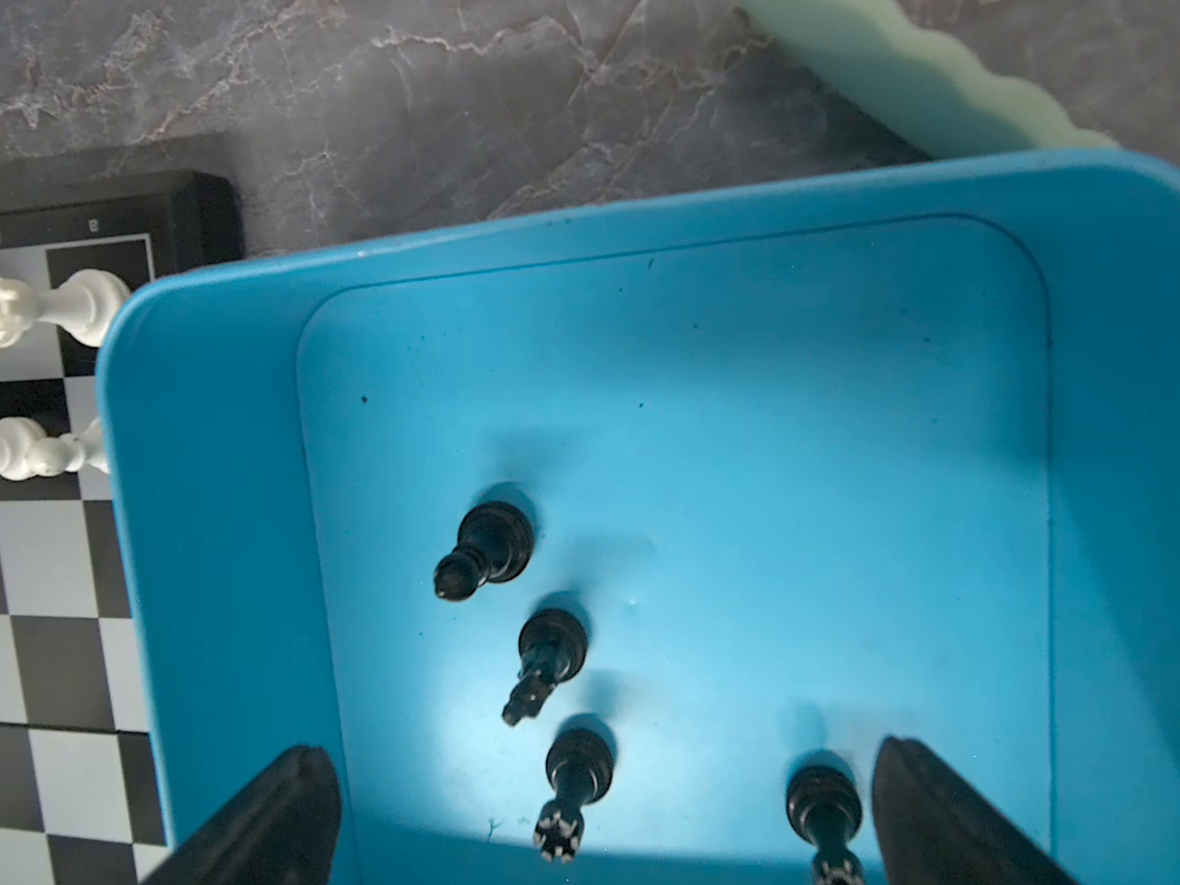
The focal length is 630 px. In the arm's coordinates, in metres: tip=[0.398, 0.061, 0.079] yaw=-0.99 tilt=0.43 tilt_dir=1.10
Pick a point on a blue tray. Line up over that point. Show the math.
Blue tray: pixel (861, 416)
Where the gripper would land: (652, 602)
Error right in the image ≈ 0.048 m
Error up in the image ≈ 0.045 m
Image right, in the arm's axes = (cos(yaw), sin(yaw)) = (cos(-0.99), sin(-0.99)) = (0.549, -0.836)
Image up, in the arm's axes = (-sin(yaw), cos(yaw)) = (0.836, 0.549)
Move = error right × image right + error up × image up = 0.048 × (0.549, -0.836) + 0.045 × (0.836, 0.549) = (0.064, -0.015) m
Target = tip + move = (0.398, 0.061) + (0.064, -0.015) = (0.462, 0.046) m
Distance to move = √(0.064² + (-0.015)²) = 0.066 m
Lined up before the move (within 0.02 m)? 0.066 ≥ 0.02, so no
